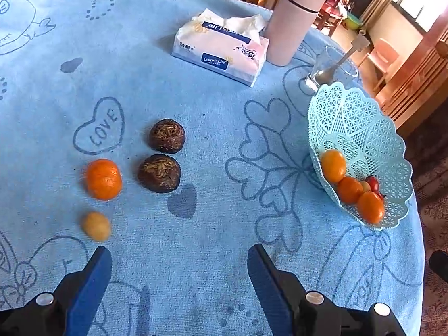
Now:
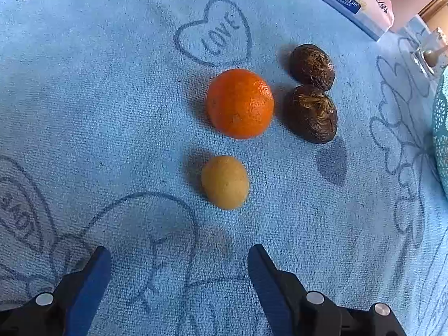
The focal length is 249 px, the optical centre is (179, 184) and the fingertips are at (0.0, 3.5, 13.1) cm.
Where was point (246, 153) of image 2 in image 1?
[114, 207]
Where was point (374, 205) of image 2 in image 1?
[228, 226]
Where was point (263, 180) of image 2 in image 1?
[125, 222]
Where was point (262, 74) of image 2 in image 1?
[128, 153]
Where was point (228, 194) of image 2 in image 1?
[95, 232]
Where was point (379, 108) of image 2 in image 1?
[239, 149]
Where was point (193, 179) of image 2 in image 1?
[83, 226]
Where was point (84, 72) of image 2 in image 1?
[23, 168]
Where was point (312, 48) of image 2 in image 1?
[163, 123]
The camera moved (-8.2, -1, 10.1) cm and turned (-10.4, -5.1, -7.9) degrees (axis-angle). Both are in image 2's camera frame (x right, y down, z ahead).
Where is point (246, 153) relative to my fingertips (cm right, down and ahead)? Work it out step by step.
Same point in image 1: (114, 207)
Lens distortion: small
Corrected for the turn = (114, 207) rotated by (10.4, 5.1, 7.9) degrees = (138, 154)
Shift in x = 138 − 246 = -108 px
Pixels from centre = 138 − 179 = -41 px
Depth = (focal length × move right − pixels from centre × move ahead) / shift = (249 × (-8.2) − (-41) × 10.1) / (-108) = (-2041.8 − (-414.1)) / (-108) = -1627.7 / (-108) = 15.1 cm
Right of the camera ≈ 4.2 cm
Down from the camera ≈ -2.0 cm
From the fingertips = (right, down, depth) − fingertips = (4.2, -2.0, 15.1) − (0.0, 3.5, 13.1) = (4.2, -5.5, 2.0) cm
Between the fingers? no
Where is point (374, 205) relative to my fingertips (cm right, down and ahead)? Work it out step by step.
Same point in image 1: (228, 226)
Lens distortion: too large to triangulate
Depth by eye ≈ 14.8 cm
Right of the camera ≈ 15.0 cm
Down from the camera ≈ 1.6 cm
From the fingertips = (right, down, depth) − fingertips = (15.0, 1.6, 14.8) − (0.0, 3.5, 13.1) = (15.0, -1.9, 1.7) cm
Between the fingers? no
